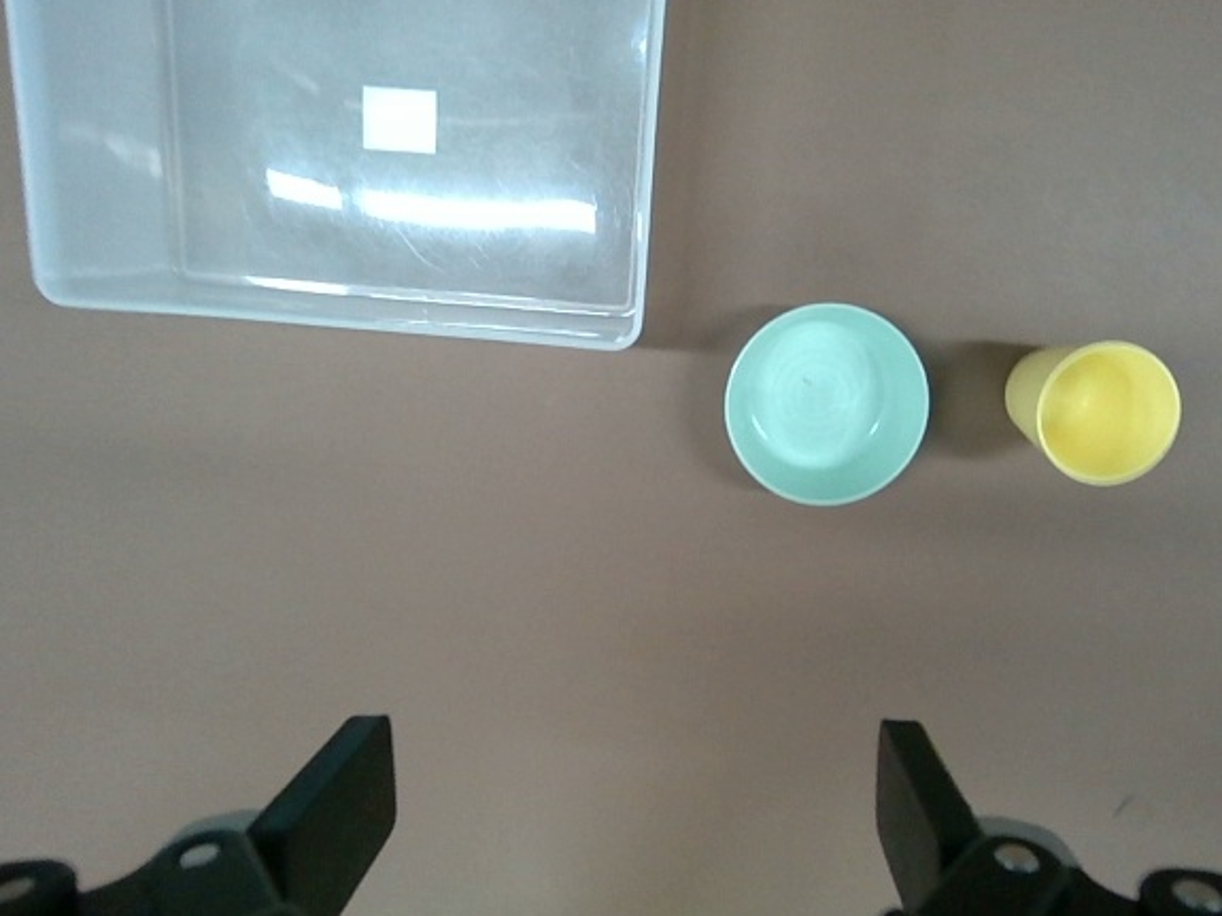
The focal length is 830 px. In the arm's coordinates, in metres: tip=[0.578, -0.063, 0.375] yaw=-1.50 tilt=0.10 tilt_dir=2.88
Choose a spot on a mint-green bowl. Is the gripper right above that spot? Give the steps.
Mint-green bowl: at (829, 394)
Spot straight below the gripper: (690, 446)
Error right in the picture ≈ 0.090 m
Error up in the picture ≈ 0.033 m
Picture right, in the arm's axes = (cos(yaw), sin(yaw)) = (cos(-1.50), sin(-1.50)) = (0.071, -0.997)
Picture up, in the arm's axes = (-sin(yaw), cos(yaw)) = (0.997, 0.071)
Move = error right × picture right + error up × picture up = 0.090 × (0.071, -0.997) + 0.033 × (0.997, 0.071) = (0.039, -0.087) m
Target = tip + move = (0.578, -0.063) + (0.039, -0.087) = (0.617, -0.150) m
Distance to move = √(0.039² + (-0.087)²) = 0.095 m
Lined up (within 0.02 m)? 0.095 ≥ 0.02, so no
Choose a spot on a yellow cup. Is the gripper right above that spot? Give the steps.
Yellow cup: at (1097, 404)
Spot straight below the gripper: (690, 446)
Error right in the picture ≈ 0.253 m
Error up in the picture ≈ 0.025 m
Picture right, in the arm's axes = (cos(yaw), sin(yaw)) = (cos(-1.50), sin(-1.50)) = (0.071, -0.997)
Picture up, in the arm's axes = (-sin(yaw), cos(yaw)) = (0.997, 0.071)
Move = error right × picture right + error up × picture up = 0.253 × (0.071, -0.997) + 0.025 × (0.997, 0.071) = (0.043, -0.250) m
Target = tip + move = (0.578, -0.063) + (0.043, -0.250) = (0.621, -0.313) m
Distance to move = √(0.043² + (-0.250)²) = 0.254 m
Lined up (within 0.02 m)? 0.254 ≥ 0.02, so no
